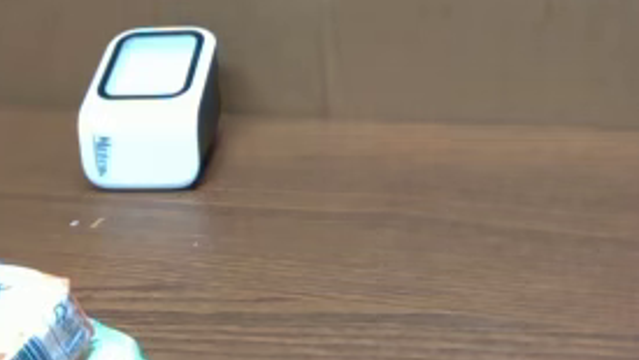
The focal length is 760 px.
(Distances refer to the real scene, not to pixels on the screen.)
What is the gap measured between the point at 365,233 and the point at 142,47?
241 mm

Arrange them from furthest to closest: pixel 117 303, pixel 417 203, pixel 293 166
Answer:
pixel 293 166
pixel 417 203
pixel 117 303

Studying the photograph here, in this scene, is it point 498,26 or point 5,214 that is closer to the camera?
point 5,214

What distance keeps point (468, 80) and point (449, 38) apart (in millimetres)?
39

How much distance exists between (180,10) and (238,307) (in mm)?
330

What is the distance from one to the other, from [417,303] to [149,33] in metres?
0.323

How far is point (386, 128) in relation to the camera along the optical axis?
0.638 meters

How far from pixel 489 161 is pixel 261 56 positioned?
219 millimetres

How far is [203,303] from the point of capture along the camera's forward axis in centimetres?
43.1

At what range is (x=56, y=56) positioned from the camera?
71.3 centimetres

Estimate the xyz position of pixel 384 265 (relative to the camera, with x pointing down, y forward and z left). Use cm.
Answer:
(5.1, 45.6, -3.9)

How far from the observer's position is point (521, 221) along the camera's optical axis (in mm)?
493

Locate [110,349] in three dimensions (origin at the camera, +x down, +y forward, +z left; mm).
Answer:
(50, 224, 62)

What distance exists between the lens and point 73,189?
0.565 meters

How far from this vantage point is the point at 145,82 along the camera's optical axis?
0.557 m

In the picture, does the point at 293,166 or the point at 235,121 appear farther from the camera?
the point at 235,121

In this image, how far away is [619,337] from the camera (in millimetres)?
389

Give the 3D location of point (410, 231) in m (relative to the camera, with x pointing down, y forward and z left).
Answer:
(0.032, 0.490, -0.058)

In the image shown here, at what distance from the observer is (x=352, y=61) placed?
640 millimetres

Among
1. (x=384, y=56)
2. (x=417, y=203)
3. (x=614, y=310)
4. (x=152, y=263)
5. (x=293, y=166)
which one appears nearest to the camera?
(x=614, y=310)

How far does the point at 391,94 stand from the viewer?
0.645 meters

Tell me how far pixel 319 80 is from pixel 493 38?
0.496 feet

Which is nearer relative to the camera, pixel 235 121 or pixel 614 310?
pixel 614 310
